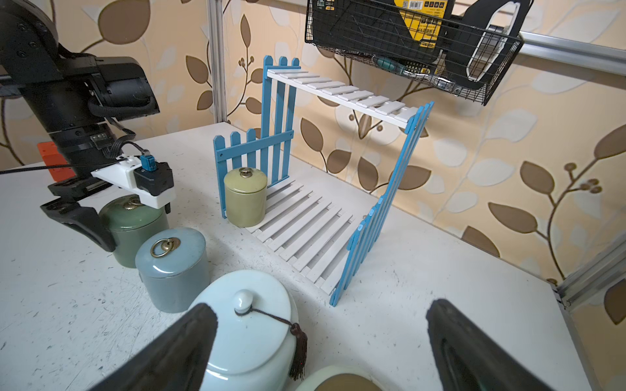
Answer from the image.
lateral correction for the yellow-green canister located at (x=244, y=181) ... left
the yellow-green canister located at (x=244, y=181) approach depth from fingertips ... 30.7 centimetres
finger-to-green canister located at (x=133, y=222) gap ... 35.4 centimetres
